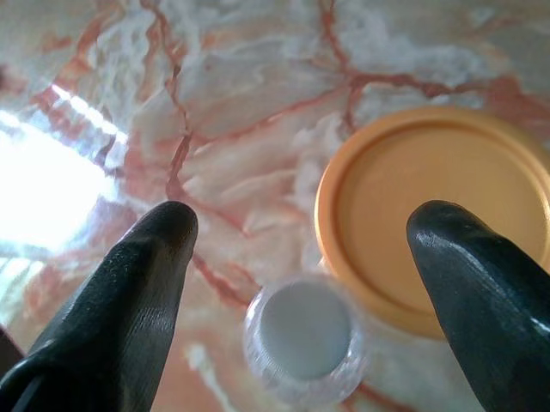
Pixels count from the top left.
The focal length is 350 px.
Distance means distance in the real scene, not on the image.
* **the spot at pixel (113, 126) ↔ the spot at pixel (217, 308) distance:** 0.20 meters
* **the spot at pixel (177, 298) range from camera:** 0.09 meters
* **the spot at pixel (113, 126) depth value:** 0.33 meters
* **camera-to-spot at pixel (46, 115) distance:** 0.36 meters
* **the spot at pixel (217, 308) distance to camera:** 0.24 meters
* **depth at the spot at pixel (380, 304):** 0.16 meters
